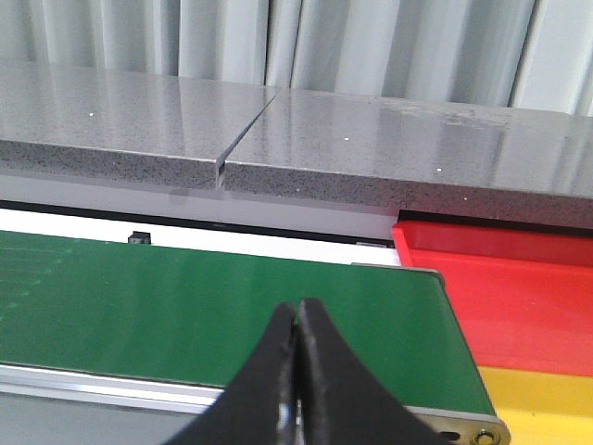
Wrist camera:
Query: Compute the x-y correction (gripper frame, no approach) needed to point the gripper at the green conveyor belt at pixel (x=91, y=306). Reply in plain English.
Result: To center the green conveyor belt at pixel (x=91, y=306) on the tool axis, the gripper moves 6 inches left and 4 inches down.
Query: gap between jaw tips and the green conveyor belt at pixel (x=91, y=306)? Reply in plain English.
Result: The fingertips are 10 inches from the green conveyor belt at pixel (x=91, y=306).
